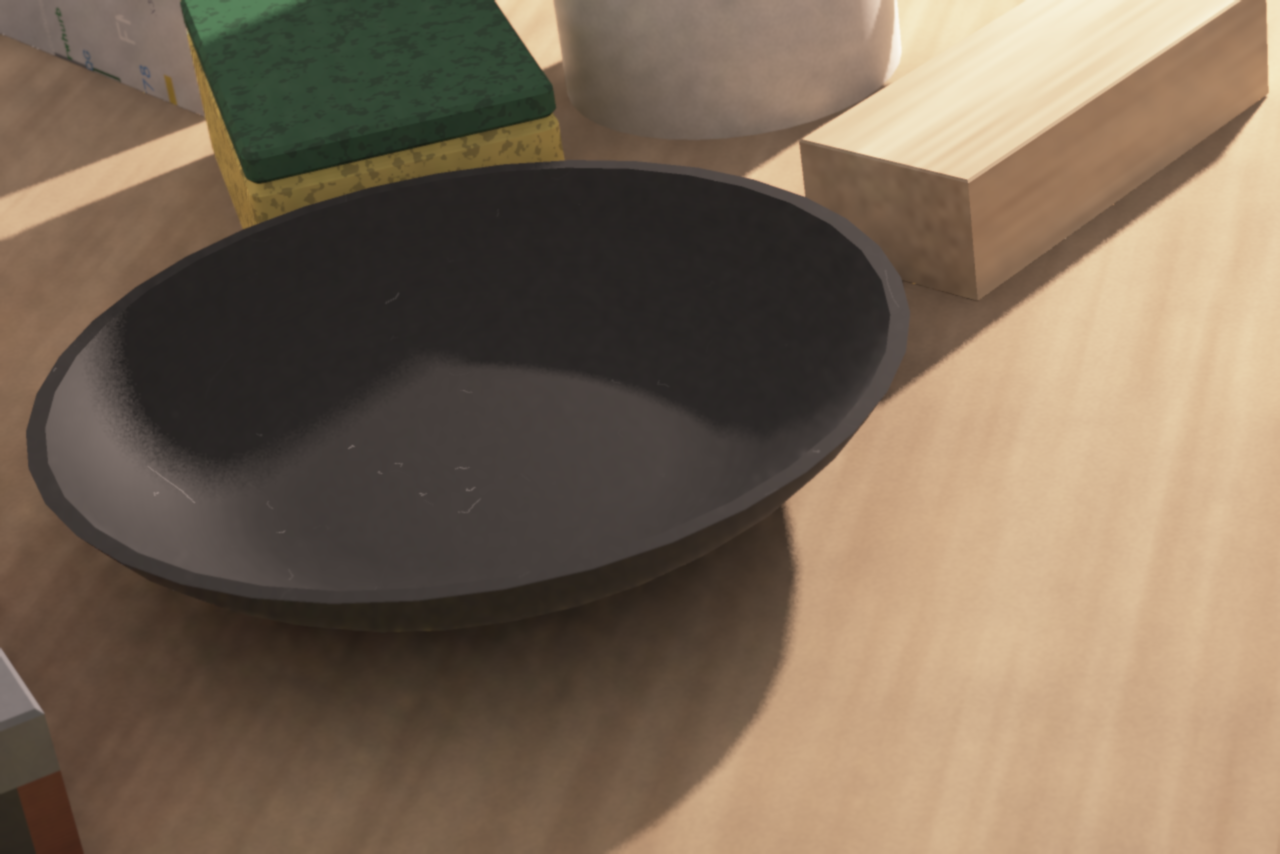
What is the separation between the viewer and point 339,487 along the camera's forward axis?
46.1cm

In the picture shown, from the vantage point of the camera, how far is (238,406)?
47.9 cm

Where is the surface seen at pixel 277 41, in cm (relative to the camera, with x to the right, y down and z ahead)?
(-6.8, -7.2, 54.6)

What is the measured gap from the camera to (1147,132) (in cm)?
52.1

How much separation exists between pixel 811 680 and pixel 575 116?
205mm

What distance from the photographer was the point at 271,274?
0.496m

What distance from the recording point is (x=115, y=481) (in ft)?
1.475

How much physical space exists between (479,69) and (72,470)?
0.121m

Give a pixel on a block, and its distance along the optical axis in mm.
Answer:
(1033, 130), 496 mm

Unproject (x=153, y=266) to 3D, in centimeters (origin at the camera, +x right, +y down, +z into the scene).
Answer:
(-9.1, -3.0, 54.9)

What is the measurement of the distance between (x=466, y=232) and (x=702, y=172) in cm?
4.3

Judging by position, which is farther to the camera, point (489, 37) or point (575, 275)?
point (489, 37)

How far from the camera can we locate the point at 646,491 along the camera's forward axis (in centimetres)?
44.7

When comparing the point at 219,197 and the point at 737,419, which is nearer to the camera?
the point at 737,419

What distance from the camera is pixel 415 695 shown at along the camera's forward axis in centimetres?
41.5

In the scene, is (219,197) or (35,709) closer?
(35,709)

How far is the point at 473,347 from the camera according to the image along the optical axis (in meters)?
0.493
